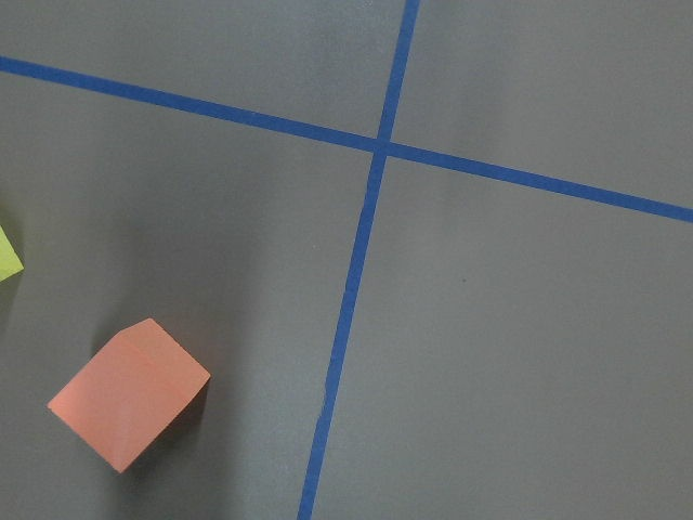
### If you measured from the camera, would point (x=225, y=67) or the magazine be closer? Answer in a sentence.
I can't see the magazine here.

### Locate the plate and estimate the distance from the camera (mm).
There isn't a plate in this view.

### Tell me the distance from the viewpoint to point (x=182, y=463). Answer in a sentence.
The distance between the lens and point (x=182, y=463) is 361mm.

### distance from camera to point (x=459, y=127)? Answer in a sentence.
Looking through the camera, point (x=459, y=127) is about 367mm away.

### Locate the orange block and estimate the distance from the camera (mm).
(x=128, y=393), 273mm

